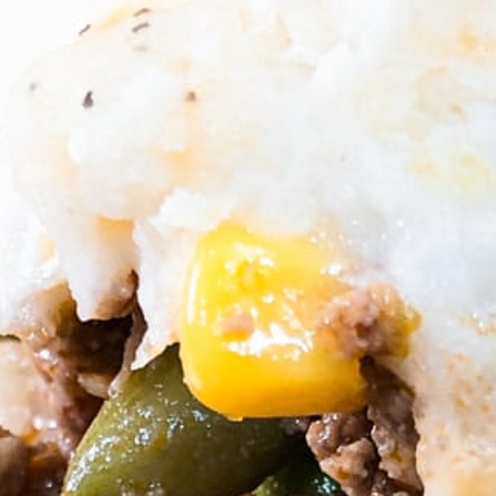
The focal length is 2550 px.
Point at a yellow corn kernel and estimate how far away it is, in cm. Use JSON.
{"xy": [261, 329], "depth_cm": 13.2}
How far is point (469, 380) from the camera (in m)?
0.14
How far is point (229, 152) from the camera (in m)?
0.14
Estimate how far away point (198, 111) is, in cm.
13.5
